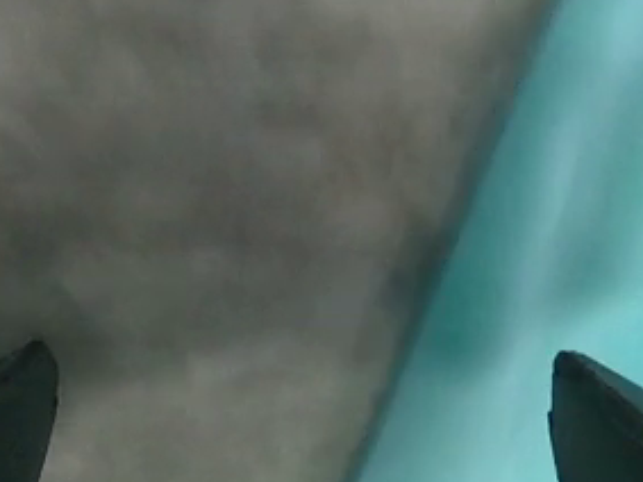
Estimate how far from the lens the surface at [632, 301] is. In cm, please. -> 17.8 cm
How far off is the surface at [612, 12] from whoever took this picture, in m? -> 0.144 m
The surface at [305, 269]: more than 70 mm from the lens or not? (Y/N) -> Y
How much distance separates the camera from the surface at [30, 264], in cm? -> 13.9 cm
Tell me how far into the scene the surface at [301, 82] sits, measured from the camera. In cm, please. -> 13.6 cm
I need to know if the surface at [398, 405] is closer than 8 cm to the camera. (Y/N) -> N
